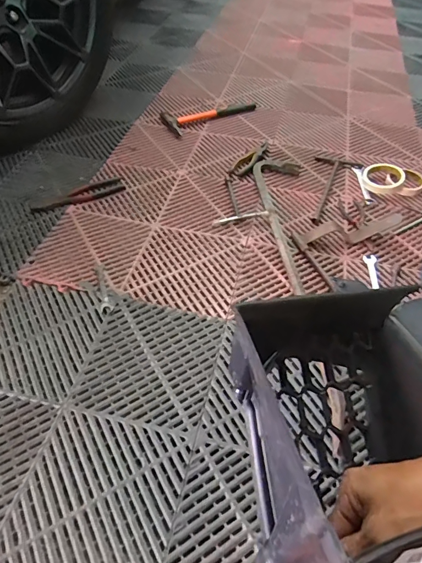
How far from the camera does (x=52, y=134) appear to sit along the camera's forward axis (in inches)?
44.35

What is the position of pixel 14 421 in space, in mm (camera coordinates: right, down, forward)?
(-280, 198, 612)

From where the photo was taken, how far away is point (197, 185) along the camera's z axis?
981 mm

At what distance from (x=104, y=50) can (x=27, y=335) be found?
926 millimetres

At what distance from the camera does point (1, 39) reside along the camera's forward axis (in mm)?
967

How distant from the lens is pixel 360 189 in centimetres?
97.1

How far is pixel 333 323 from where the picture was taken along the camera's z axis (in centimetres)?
44.3

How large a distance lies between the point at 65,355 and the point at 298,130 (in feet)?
2.942

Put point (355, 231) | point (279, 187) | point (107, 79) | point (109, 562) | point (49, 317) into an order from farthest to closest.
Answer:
1. point (107, 79)
2. point (279, 187)
3. point (355, 231)
4. point (49, 317)
5. point (109, 562)

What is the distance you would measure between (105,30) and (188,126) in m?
0.381

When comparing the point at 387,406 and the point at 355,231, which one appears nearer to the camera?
the point at 387,406

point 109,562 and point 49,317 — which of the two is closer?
point 109,562

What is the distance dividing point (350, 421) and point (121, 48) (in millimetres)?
1654

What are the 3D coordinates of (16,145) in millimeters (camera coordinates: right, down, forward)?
(-503, -354, 1052)

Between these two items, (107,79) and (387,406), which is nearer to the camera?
(387,406)

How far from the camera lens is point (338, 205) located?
0.934 m

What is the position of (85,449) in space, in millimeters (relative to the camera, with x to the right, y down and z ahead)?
(-172, 229, 588)

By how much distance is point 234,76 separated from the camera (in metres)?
1.421

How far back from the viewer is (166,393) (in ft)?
2.086

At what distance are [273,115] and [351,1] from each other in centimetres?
151.4

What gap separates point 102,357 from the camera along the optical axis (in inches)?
26.49

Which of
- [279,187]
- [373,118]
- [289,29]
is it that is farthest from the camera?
[289,29]

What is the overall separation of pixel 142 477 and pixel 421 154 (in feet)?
3.428
